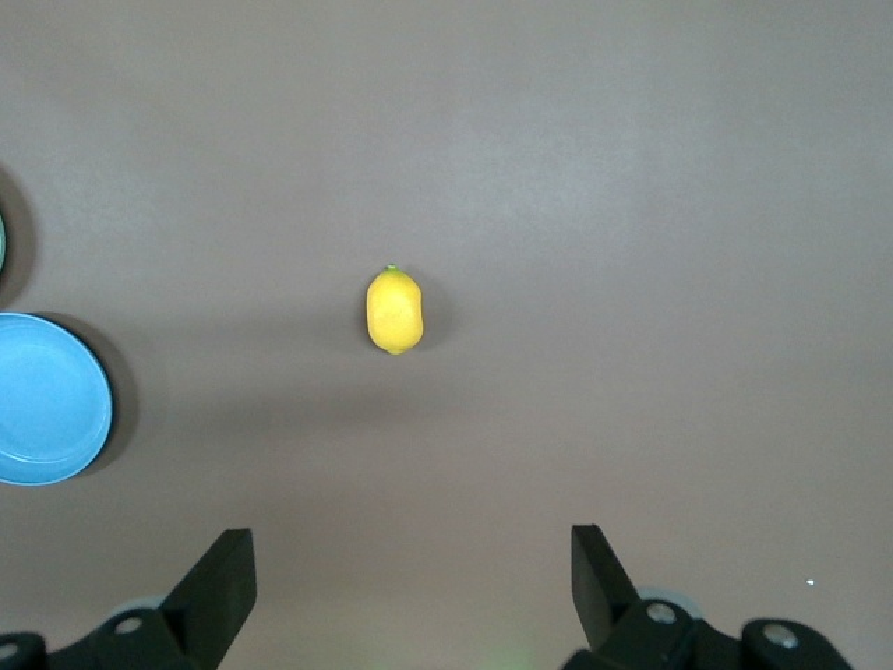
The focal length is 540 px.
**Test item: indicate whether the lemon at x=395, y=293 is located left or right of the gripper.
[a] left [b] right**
[a] left

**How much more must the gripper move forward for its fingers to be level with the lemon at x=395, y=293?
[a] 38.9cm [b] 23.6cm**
[a] 38.9cm

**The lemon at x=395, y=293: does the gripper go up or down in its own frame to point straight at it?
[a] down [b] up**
[b] up

